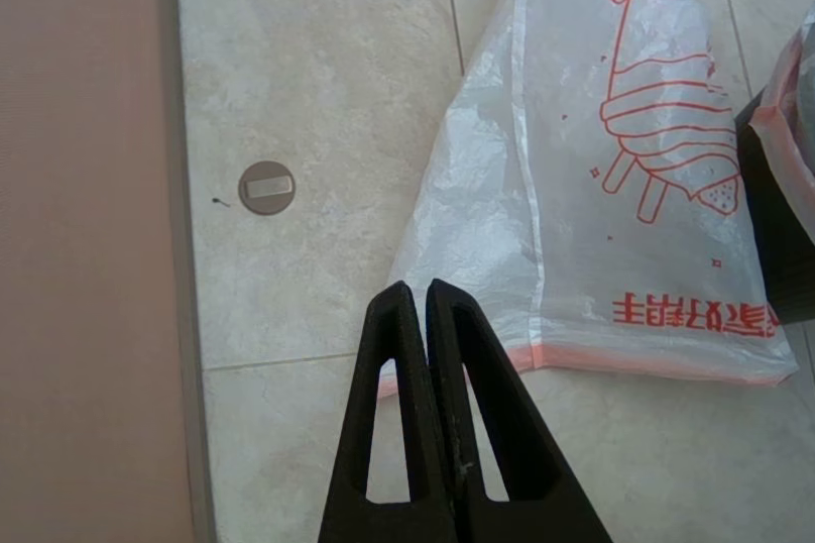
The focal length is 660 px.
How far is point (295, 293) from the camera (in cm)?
67.2
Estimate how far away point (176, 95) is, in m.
0.68
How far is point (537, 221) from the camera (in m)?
0.60
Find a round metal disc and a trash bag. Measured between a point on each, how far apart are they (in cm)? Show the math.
Round metal disc: pixel (265, 189), depth: about 69.7 cm
Trash bag: pixel (583, 224), depth: about 57.6 cm
Difference across the image: about 30.0 cm
Depth difference = 69.7 - 57.6 = 12.1 cm
Straight-line distance = sqrt(difference across the image^2 + depth difference^2) = sqrt(30.0^2 + 12.1^2) = 32.3 cm
